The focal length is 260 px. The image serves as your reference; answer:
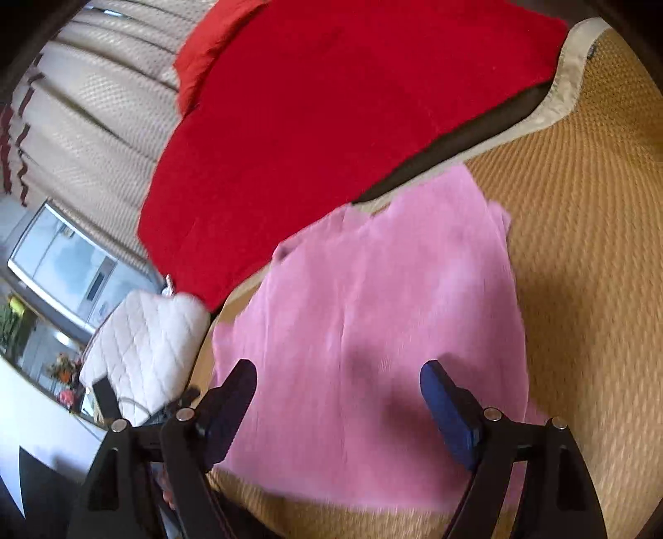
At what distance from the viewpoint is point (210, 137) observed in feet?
1.630

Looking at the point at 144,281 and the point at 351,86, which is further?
the point at 144,281

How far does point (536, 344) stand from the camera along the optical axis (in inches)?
5.31

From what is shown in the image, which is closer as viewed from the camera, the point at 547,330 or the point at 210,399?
the point at 210,399

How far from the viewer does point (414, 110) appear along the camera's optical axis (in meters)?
0.306

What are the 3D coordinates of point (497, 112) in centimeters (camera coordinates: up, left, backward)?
(25.3, -23.5, -24.9)

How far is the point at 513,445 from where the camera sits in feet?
0.173

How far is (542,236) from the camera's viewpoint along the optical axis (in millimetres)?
163

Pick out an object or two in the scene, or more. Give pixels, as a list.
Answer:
- mat [580,249]
- window [62,257]

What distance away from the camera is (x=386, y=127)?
34.2 centimetres

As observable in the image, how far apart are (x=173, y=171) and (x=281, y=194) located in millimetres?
417

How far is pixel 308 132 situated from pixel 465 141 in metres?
0.275

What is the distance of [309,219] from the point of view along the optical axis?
49.2cm

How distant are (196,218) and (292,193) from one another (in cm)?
34.5

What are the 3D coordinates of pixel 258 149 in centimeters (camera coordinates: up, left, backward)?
(29.2, 16.3, -47.0)

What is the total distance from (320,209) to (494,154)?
0.325 metres

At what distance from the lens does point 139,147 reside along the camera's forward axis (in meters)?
0.632
